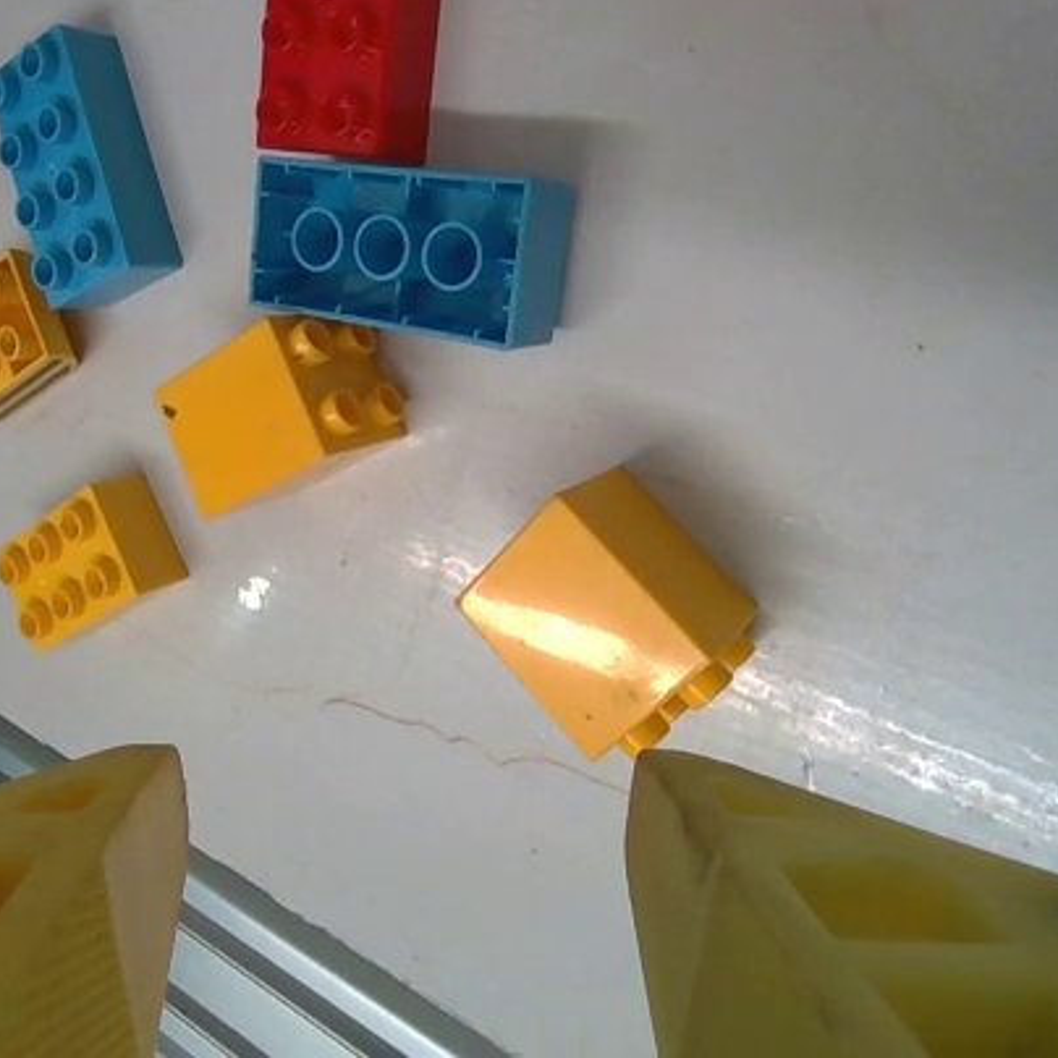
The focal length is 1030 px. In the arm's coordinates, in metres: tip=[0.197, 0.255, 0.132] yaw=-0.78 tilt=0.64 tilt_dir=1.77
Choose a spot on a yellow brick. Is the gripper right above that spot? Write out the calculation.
Yellow brick: at (611, 606)
Going straight down, the gripper lands at: (742, 540)
Gap right in the picture ≈ -0.014 m
Gap up in the picture ≈ -0.007 m
Picture right, in the arm's axes = (cos(yaw), sin(yaw)) = (cos(-0.78), sin(-0.78)) = (0.711, -0.703)
Picture up, in the arm's axes = (-sin(yaw), cos(yaw)) = (0.703, 0.711)
Move = gap right × picture right + gap up × picture up = -0.014 × (0.711, -0.703) + (-0.007) × (0.703, 0.711) = (-0.015, 0.005) m
Target = tip + move = (0.197, 0.255) + (-0.015, 0.005) = (0.182, 0.260) m
Length of the move = √((-0.015)² + 0.005²) = 0.016 m
Lined up (within 0.02 m)? 0.016 < 0.02, so yes
